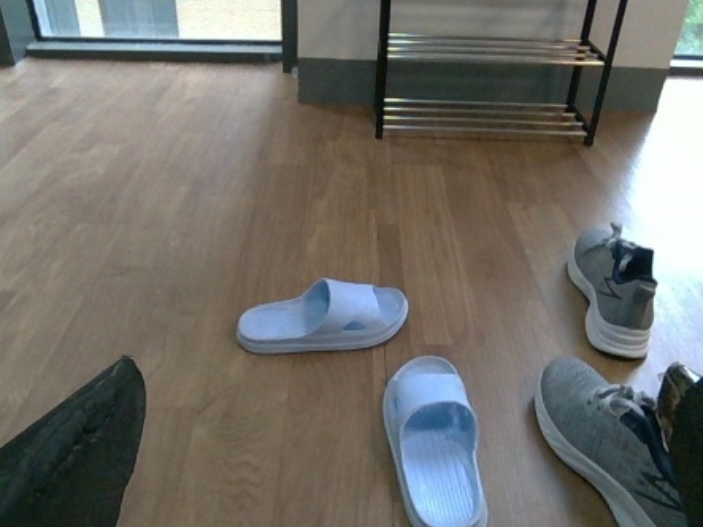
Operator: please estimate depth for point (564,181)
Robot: approximately 125.9cm
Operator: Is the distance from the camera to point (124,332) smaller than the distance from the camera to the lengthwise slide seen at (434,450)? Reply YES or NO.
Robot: NO
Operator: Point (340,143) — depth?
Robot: approximately 138.5cm
